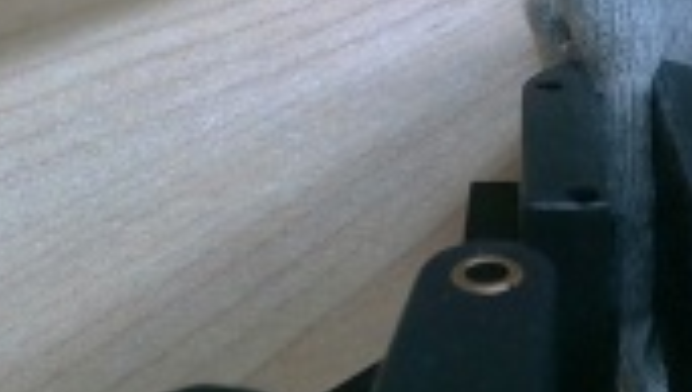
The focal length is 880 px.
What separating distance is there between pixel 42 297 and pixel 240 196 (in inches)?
1.04

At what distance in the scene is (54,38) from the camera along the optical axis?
13.1cm

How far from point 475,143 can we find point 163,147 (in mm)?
45

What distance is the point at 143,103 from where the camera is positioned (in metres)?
0.13

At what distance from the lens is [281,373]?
0.12m

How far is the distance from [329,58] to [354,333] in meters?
0.04

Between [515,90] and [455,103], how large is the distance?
1.1 cm

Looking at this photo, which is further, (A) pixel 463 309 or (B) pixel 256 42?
(B) pixel 256 42

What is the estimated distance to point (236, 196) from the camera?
0.13 meters

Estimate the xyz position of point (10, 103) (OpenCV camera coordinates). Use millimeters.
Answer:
(-43, -13, 127)

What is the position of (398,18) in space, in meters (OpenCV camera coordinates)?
(0.009, -0.029, 0.142)

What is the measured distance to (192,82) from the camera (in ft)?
0.43

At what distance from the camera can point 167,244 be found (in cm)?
12.3

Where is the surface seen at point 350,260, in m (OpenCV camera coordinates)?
(0.001, 0.009, 0.126)

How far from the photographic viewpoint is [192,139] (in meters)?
0.13

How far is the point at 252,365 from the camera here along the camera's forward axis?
120mm

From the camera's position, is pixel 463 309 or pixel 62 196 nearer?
pixel 463 309

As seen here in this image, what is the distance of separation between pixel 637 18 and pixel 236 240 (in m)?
0.06

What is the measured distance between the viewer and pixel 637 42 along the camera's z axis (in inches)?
3.94

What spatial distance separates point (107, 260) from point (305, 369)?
0.094ft
